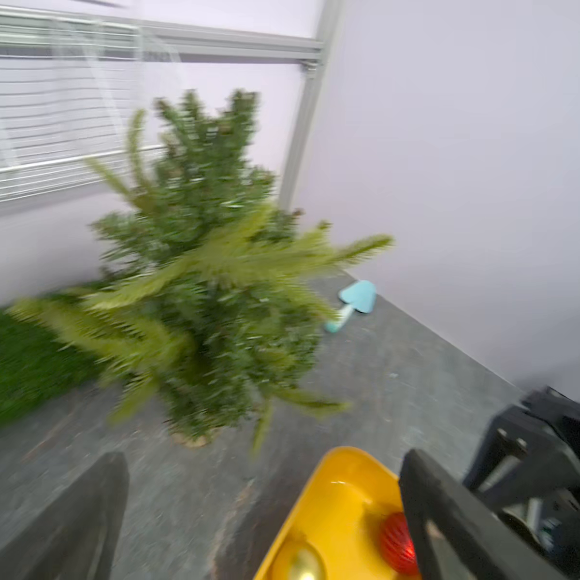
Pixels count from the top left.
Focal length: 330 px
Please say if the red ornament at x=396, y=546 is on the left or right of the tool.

right

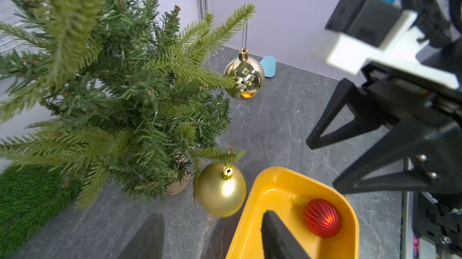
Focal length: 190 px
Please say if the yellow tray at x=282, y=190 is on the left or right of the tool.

right

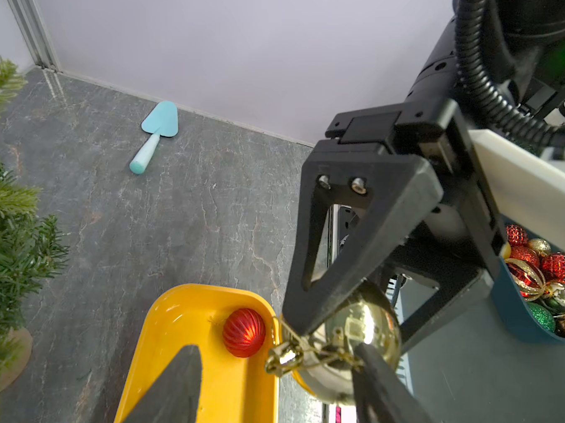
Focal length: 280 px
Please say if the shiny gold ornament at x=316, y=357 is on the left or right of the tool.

right

